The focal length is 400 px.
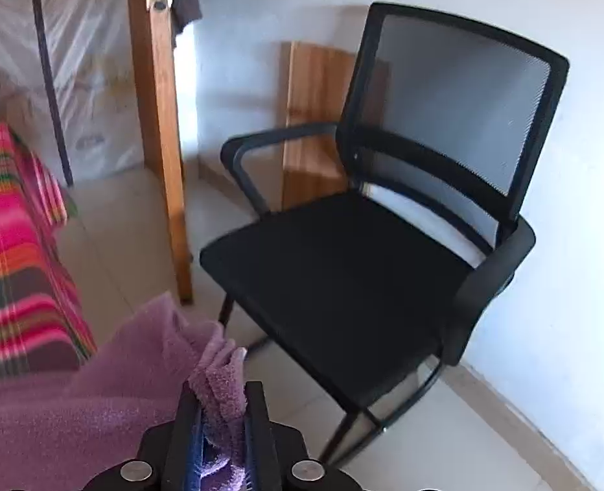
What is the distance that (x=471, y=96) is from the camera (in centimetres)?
68.5

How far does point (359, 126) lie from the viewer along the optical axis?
87.6 centimetres

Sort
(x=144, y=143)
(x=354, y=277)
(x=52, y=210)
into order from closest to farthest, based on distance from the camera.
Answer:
(x=52, y=210), (x=354, y=277), (x=144, y=143)

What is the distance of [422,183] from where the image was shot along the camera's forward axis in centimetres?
85.5

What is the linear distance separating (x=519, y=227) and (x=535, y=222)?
0.177m

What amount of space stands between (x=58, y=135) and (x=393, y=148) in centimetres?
148.6

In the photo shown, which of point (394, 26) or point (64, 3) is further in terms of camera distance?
point (64, 3)

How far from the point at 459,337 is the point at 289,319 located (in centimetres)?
27.4

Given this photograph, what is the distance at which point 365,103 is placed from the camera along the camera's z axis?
0.857 meters

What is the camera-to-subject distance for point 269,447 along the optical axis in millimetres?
81

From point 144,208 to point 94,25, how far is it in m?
0.879

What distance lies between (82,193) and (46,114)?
1.379 ft

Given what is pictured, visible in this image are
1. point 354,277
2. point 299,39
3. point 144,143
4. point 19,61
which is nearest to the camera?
point 354,277

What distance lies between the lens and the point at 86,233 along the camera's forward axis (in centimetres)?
141.7

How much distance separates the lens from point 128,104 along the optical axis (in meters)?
1.711

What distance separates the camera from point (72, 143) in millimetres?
1598

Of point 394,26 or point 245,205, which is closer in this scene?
point 394,26

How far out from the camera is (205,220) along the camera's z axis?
61.30 inches

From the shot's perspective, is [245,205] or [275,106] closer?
[275,106]

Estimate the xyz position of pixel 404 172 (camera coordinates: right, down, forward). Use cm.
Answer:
(23.3, -16.4, 87.8)

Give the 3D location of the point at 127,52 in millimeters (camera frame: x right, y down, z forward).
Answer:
(-753, -918, 1573)

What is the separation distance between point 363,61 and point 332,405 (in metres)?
0.809

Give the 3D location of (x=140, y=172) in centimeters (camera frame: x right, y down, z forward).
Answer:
(-77.8, -37.1, 183.7)
